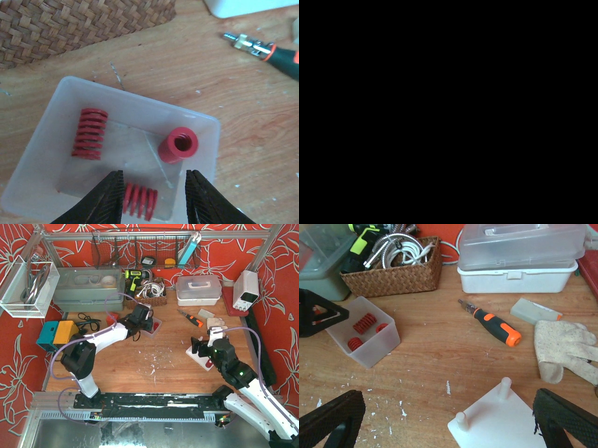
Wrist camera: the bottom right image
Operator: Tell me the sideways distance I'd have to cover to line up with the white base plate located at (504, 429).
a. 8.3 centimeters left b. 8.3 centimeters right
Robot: b
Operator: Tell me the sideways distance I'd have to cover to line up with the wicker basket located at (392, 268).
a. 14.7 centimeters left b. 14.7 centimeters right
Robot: a
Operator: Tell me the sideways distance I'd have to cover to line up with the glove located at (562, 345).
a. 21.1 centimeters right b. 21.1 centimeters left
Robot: a
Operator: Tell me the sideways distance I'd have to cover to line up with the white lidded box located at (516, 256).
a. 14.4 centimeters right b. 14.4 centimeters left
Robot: a
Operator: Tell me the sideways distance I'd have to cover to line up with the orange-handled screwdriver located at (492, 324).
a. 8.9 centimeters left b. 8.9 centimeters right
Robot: b
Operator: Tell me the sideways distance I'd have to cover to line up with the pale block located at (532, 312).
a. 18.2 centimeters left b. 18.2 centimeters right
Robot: b
